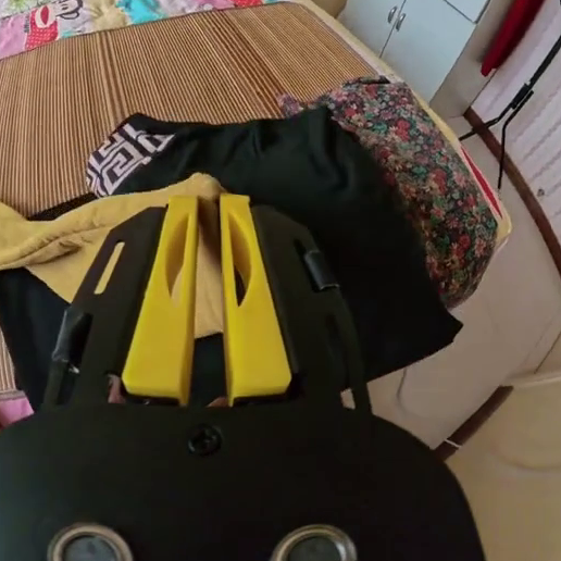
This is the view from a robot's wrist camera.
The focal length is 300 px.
the spot at (28, 290) camera range ... 32 centimetres
which nearer the spot at (259, 324) vs the spot at (452, 109) ... the spot at (259, 324)
the spot at (451, 333) distance from viewpoint ... 25 centimetres
the spot at (76, 15) depth estimate ... 54 centimetres
closer: the spot at (301, 312) or the spot at (440, 190) ... the spot at (301, 312)
